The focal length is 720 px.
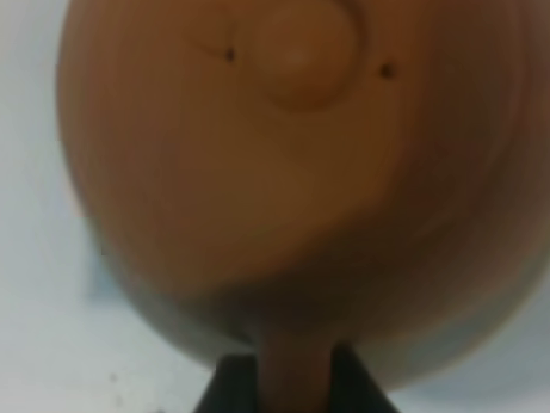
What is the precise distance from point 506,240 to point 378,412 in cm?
8.8

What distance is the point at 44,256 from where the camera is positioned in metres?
0.173

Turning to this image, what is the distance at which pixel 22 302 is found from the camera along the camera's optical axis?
17.3 centimetres

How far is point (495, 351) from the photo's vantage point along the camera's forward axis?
0.567 ft

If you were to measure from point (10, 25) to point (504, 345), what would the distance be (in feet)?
0.458

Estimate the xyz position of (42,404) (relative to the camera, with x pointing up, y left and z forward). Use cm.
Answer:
(-4.8, 5.6, 17.4)

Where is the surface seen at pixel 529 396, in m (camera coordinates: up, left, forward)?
(-0.045, -0.060, 0.173)

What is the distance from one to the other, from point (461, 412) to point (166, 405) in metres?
0.070

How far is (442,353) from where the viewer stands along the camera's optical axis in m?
0.169

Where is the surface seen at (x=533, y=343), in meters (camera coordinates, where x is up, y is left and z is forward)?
(-0.032, -0.061, 0.173)

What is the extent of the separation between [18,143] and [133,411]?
70 millimetres

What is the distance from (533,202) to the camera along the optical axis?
0.166m

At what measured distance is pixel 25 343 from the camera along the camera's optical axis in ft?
0.570

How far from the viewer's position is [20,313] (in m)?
0.173

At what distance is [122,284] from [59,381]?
2.9cm

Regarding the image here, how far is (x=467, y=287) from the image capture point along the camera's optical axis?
16.3 centimetres

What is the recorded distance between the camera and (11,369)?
17.4 centimetres

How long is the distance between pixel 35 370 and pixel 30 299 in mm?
17
